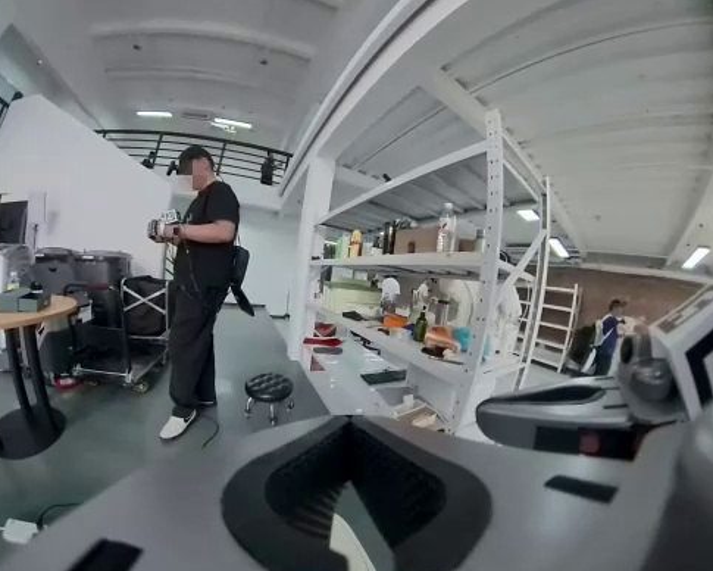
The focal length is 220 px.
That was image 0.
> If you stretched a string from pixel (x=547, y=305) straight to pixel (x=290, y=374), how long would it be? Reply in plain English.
Close to 17.4 feet.
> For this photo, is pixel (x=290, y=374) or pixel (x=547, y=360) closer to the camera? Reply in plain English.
I'd say pixel (x=290, y=374).
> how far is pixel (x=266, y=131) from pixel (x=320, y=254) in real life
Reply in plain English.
My estimate is 19.9 feet.
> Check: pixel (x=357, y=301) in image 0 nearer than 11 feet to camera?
yes
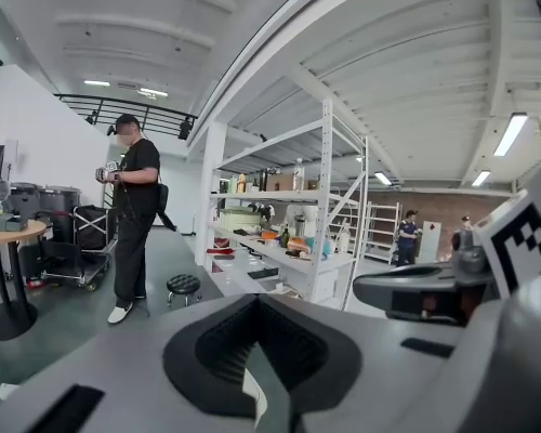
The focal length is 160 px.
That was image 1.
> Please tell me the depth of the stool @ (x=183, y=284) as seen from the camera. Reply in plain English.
About 4.4 feet.
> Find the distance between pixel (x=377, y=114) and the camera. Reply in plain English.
Its depth is about 6.3 feet.
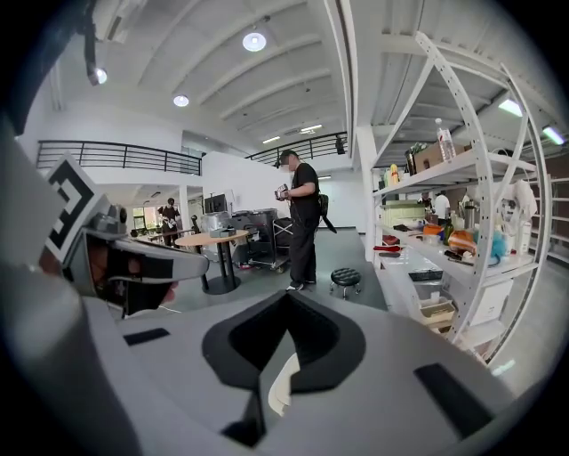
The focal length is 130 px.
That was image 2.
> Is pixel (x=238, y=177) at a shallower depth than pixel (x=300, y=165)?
no
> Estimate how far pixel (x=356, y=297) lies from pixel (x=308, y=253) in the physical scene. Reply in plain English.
2.3 feet or so.
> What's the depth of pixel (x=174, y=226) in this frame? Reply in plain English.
That's 9.2 feet.
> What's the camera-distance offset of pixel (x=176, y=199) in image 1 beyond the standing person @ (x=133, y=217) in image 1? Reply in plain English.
Close to 12.5 feet.
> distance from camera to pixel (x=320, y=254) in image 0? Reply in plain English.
The camera is 7.6 feet from pixel (x=320, y=254) in image 0.
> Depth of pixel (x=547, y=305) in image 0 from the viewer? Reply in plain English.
Around 13.4 feet.
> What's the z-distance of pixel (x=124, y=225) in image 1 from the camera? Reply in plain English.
It's roughly 3.2 feet from the lens.
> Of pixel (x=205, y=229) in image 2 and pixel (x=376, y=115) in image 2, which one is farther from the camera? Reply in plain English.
Pixel (x=205, y=229) in image 2 lies farther out.
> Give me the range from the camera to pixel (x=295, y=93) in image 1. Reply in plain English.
Its depth is about 6.0 feet.
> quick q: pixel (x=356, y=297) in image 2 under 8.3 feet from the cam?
yes
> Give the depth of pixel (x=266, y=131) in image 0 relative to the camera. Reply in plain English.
It's 19.0 feet away.
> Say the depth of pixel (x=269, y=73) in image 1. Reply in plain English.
It's 4.1 feet away.
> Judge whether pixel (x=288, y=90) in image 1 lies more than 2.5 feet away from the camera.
yes
